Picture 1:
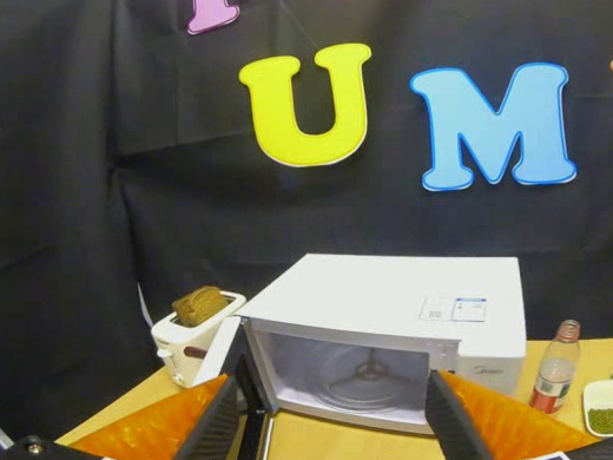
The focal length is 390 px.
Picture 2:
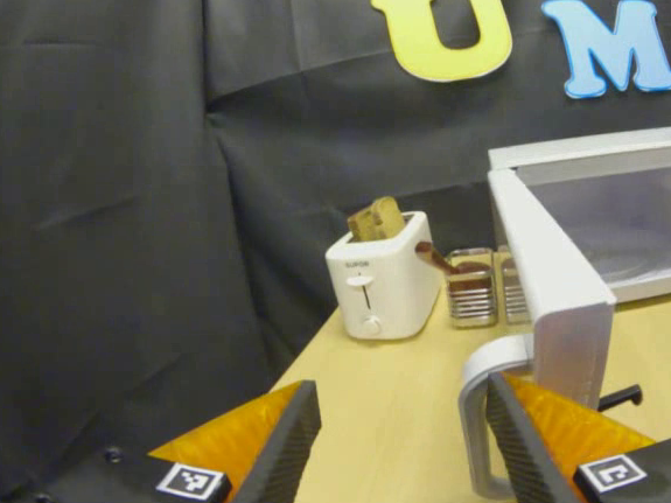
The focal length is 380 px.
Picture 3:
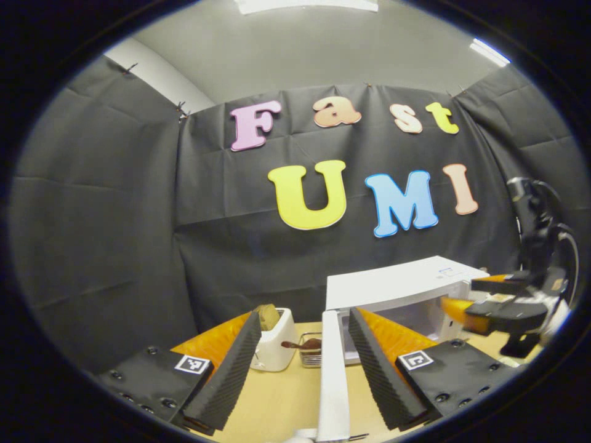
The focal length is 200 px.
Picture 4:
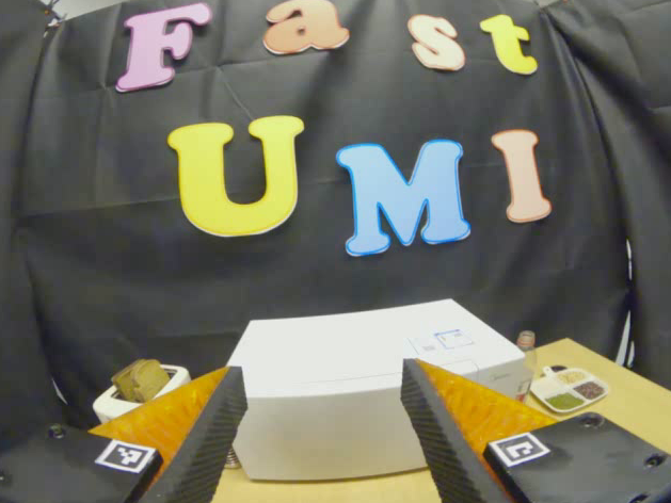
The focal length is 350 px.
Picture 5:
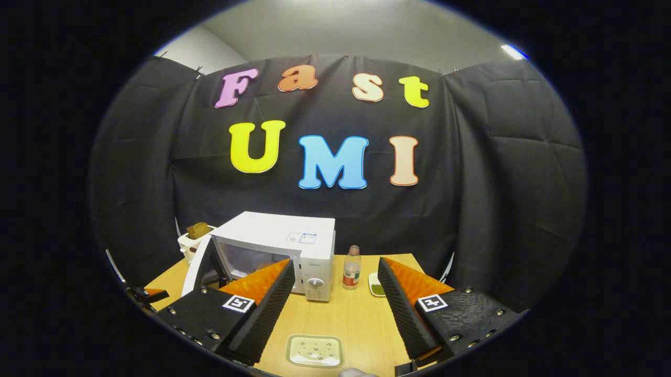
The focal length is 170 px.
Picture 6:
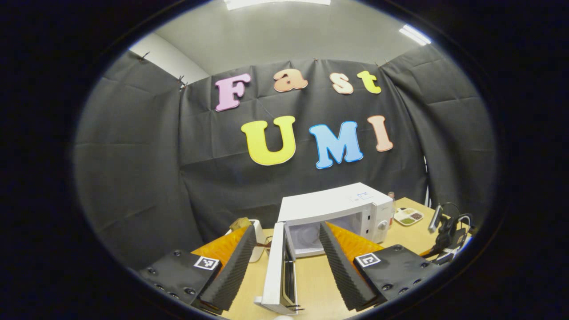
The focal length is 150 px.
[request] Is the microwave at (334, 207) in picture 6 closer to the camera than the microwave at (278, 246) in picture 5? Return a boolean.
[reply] false
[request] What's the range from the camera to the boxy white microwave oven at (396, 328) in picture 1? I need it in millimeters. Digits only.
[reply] 448
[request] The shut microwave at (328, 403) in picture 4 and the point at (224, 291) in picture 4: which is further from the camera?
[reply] point at (224, 291) in picture 4
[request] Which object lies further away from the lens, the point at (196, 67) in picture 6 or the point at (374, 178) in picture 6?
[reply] point at (196, 67) in picture 6
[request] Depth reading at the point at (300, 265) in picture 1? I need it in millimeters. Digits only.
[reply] 717
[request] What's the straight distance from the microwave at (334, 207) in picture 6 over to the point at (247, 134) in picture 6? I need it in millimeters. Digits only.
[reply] 695
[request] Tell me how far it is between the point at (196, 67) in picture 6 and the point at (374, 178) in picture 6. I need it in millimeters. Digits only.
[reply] 2676
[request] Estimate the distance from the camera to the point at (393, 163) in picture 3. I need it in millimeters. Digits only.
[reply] 853
